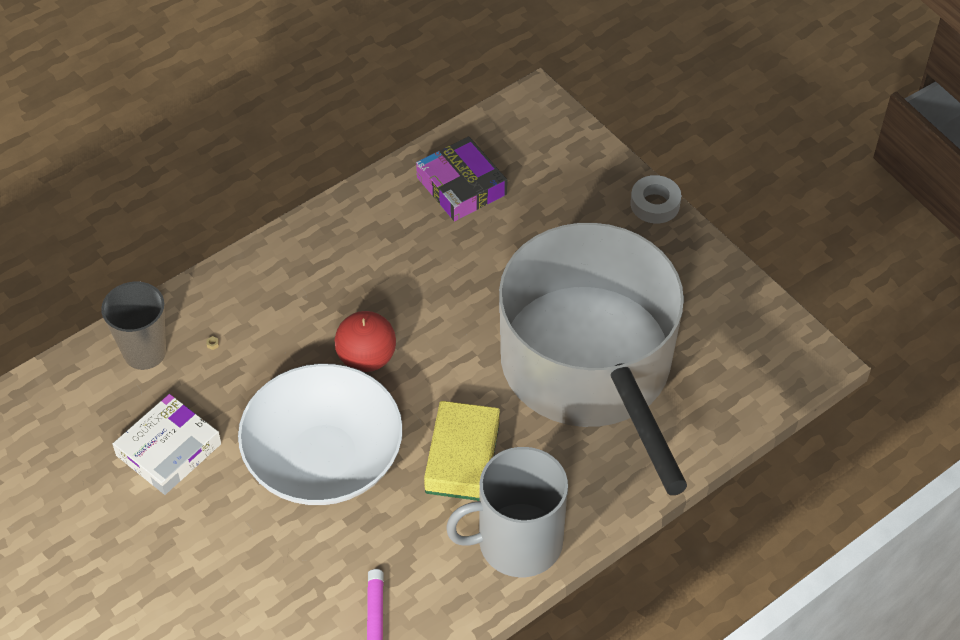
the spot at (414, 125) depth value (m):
3.03
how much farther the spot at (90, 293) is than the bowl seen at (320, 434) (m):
0.88
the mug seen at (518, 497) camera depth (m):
1.88
